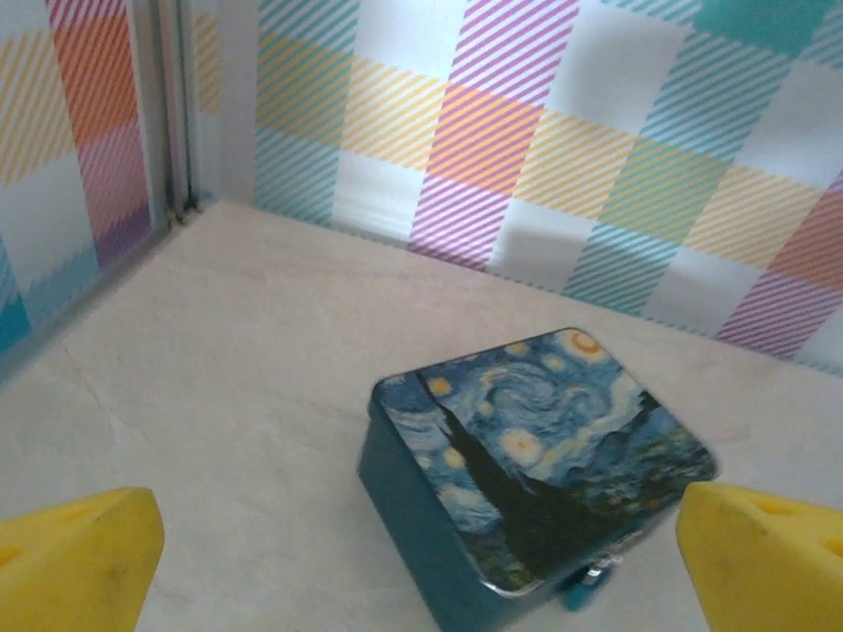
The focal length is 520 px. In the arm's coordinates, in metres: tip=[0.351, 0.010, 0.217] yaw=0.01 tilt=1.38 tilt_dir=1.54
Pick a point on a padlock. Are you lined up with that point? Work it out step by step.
Padlock: pixel (586, 587)
Going straight down, the gripper lands: below the picture
Offset right in the picture ~ 0.135 m
Offset up in the picture ~ 0.081 m
Picture right, in the arm's axes = (cos(yaw), sin(yaw)) = (cos(0.01), sin(0.01)) = (1.000, 0.010)
Picture up, in the arm's axes = (-sin(yaw), cos(yaw)) = (-0.010, 1.000)
Move = offset right * picture right + offset up * picture up = 0.135 * (1.000, 0.010) + 0.081 * (-0.010, 1.000) = (0.134, 0.082) m
New position = tip + move = (0.351, 0.010) + (0.134, 0.082) = (0.485, 0.092) m
Distance to move = sqrt(0.134**2 + 0.082**2) = 0.157 m
Lined up (within 0.02 m)? 0.157 >= 0.02, so no
